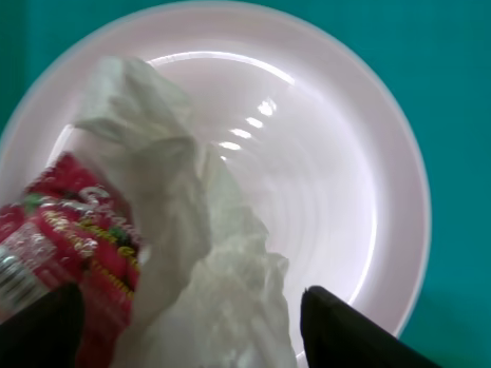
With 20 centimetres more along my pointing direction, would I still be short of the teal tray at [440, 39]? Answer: nope
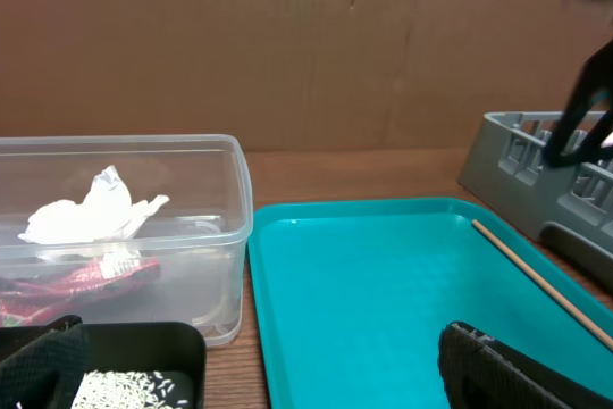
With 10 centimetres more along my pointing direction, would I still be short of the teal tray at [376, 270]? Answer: yep
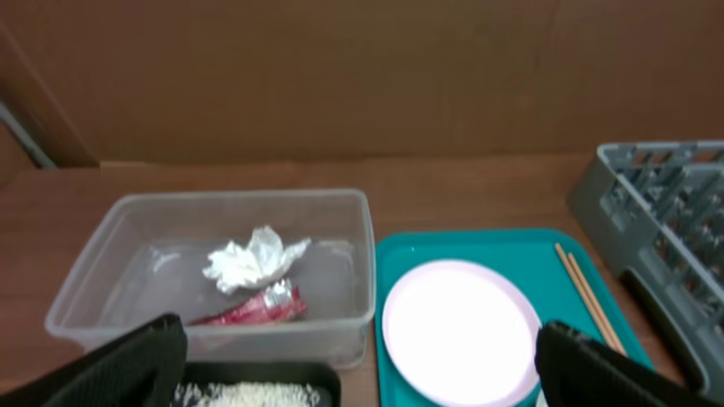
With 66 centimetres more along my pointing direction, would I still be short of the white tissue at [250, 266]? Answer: nope
